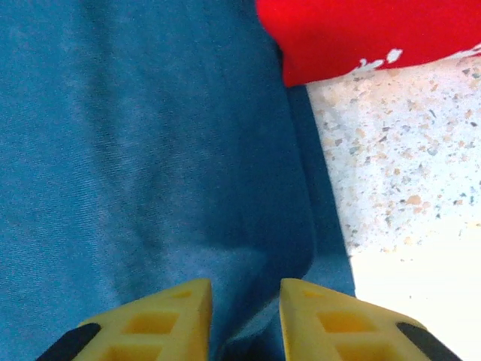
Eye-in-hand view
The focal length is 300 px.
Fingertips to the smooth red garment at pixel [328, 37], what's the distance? Approximately 7.8 cm.
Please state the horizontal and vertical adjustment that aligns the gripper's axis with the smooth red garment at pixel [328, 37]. Right by 2.1 cm, then up by 7.2 cm.
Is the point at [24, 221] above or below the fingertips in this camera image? Above.
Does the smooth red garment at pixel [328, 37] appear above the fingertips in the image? Yes.
